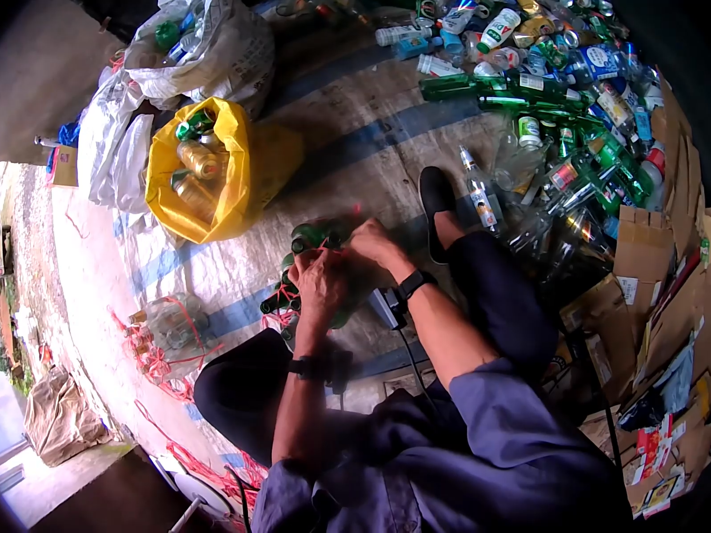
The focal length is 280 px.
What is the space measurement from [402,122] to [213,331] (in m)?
0.909

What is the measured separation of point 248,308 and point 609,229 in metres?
1.124

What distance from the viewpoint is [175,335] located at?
0.692 m

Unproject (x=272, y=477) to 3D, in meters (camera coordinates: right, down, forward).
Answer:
(-0.111, 0.286, 0.277)

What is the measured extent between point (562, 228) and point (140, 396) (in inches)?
75.54

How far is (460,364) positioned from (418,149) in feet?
1.983

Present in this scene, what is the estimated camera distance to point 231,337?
32.57 inches

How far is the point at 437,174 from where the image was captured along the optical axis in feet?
2.135

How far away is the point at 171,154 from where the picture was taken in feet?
1.955

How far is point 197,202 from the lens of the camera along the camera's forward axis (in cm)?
57.4

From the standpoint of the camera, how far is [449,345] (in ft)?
1.034

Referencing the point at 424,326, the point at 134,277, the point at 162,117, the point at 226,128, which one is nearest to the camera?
the point at 424,326

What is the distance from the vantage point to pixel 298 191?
0.759 m

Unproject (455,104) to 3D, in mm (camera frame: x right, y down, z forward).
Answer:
(301, -484, 678)

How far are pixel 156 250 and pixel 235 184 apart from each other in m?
0.629

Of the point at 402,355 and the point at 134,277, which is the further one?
the point at 134,277

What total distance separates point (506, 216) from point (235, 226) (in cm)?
69.2

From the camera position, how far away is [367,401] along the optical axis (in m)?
0.785

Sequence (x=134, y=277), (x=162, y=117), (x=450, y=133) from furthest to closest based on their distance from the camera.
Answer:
1. (x=134, y=277)
2. (x=162, y=117)
3. (x=450, y=133)

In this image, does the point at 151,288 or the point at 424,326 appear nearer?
the point at 424,326

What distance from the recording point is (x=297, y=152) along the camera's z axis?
2.325 feet

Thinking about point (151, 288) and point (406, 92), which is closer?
point (406, 92)

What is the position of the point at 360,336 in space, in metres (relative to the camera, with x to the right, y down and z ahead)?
(0.014, 0.198, 0.762)
